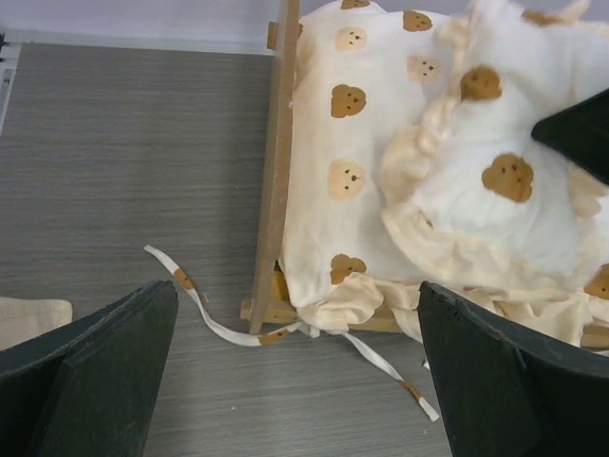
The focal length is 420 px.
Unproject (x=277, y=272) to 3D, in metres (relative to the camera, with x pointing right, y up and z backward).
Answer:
(-0.024, -0.041, -0.386)

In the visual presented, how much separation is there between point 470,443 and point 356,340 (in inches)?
12.95

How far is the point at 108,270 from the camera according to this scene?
0.454m

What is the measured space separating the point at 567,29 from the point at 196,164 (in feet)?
1.319

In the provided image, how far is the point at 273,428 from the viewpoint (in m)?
0.414

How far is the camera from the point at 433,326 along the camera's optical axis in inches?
5.18

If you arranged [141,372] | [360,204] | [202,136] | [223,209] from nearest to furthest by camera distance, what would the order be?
[141,372], [360,204], [223,209], [202,136]

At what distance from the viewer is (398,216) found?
0.306m

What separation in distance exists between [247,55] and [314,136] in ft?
0.996

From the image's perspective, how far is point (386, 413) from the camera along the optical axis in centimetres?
43.6

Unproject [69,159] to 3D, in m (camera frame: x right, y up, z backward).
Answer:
(-0.284, 0.083, -0.503)

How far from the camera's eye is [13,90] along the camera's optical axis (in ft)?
1.748

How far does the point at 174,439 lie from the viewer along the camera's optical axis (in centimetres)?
39.6

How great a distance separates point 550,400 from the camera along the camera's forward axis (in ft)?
0.231

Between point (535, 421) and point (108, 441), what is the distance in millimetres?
92

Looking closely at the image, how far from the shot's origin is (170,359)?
426 millimetres

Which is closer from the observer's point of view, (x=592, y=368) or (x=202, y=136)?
(x=592, y=368)

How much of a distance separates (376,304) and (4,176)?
44.5 cm

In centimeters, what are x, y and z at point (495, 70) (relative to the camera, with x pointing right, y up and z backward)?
(14.2, 11.7, -31.0)

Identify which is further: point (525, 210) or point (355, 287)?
point (355, 287)

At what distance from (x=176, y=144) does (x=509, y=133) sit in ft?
1.282

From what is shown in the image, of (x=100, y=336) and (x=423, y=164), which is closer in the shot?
(x=100, y=336)

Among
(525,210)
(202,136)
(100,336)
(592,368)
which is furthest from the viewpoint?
(202,136)
